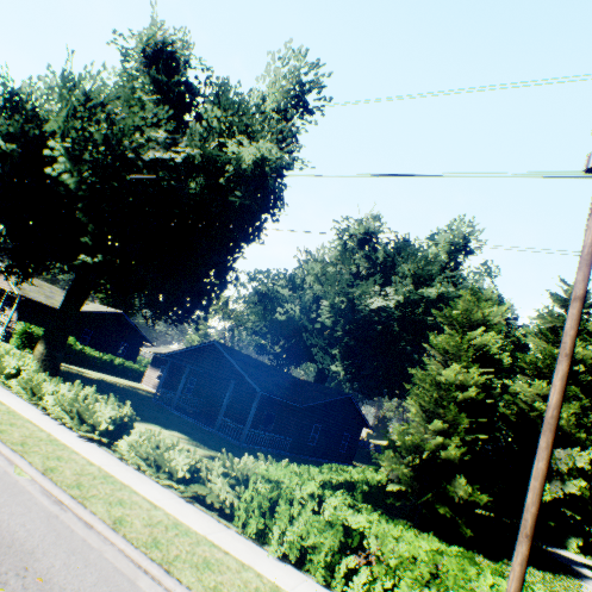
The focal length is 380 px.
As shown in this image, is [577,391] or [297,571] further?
[577,391]

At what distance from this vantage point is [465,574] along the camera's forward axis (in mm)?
6890

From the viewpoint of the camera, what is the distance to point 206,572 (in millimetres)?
6468

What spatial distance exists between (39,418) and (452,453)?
1672 centimetres

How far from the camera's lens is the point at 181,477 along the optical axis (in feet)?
34.5

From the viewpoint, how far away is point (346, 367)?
39.0 metres

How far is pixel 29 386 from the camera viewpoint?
14.6m

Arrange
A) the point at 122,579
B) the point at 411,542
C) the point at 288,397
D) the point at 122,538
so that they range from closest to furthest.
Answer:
the point at 122,579
the point at 122,538
the point at 411,542
the point at 288,397

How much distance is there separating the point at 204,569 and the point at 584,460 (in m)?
35.1

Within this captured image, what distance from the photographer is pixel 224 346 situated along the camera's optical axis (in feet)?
87.5

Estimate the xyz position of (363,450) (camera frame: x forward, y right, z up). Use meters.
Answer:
(51.45, 9.24, -21.63)

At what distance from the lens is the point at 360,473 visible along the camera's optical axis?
14.6 meters

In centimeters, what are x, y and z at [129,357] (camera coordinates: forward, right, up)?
(4413, -2011, -765)

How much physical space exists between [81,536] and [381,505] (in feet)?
57.4

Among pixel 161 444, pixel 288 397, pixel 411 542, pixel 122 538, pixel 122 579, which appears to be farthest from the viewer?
pixel 288 397

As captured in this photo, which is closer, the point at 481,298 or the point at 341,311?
the point at 481,298

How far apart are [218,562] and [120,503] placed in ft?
8.93

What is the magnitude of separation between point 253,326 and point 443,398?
108ft

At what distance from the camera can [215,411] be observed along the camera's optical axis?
3117cm

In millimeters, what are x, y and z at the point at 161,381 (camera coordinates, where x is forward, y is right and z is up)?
(28837, -10625, -6874)

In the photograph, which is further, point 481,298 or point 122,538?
point 481,298

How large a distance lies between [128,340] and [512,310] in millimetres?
55085

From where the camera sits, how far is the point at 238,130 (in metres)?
21.7
